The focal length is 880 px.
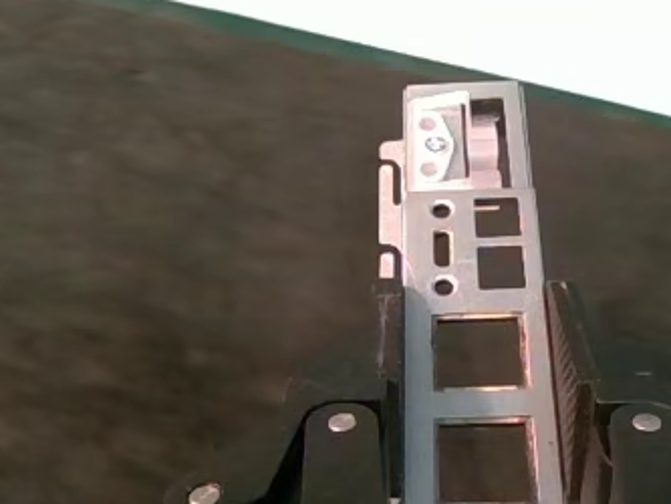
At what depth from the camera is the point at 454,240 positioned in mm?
171

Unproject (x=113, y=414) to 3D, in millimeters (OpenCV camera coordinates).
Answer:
(-45, 33, 182)

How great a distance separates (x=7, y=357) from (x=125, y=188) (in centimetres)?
5.1

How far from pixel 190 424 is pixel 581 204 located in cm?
14.7

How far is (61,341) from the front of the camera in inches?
7.35

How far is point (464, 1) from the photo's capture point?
0.499 metres

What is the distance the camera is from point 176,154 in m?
0.225

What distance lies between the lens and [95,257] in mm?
201

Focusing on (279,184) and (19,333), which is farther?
(279,184)

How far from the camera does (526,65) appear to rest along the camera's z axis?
493 millimetres

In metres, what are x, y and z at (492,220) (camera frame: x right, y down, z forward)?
(0.032, -0.006, 0.177)

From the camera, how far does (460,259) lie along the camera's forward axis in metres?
0.168

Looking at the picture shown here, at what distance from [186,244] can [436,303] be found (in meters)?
0.072

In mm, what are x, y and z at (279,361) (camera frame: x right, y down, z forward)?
(-12, 25, 202)

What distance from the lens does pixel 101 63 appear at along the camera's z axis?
0.233 metres

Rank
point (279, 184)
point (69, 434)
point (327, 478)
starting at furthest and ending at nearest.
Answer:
point (279, 184) → point (69, 434) → point (327, 478)

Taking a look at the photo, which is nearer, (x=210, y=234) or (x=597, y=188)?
(x=210, y=234)

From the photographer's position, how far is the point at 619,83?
1.712 feet

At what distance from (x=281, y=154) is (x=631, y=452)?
14.6 cm

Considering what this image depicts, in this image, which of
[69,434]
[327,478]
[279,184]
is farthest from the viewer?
[279,184]

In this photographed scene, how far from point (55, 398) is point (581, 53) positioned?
16.68 inches

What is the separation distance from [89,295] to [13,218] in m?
0.024
